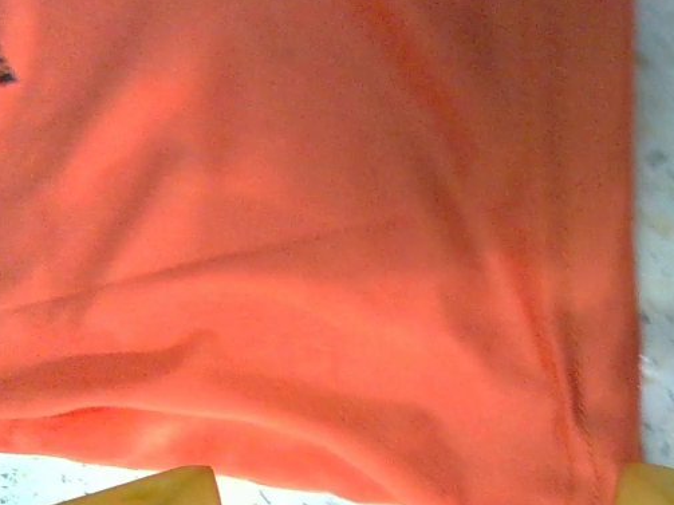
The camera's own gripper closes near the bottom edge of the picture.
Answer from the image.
Estimate the straight-line distance from the gripper tips to the orange cloth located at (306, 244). Report lengths in inches. Just the number.

2.7

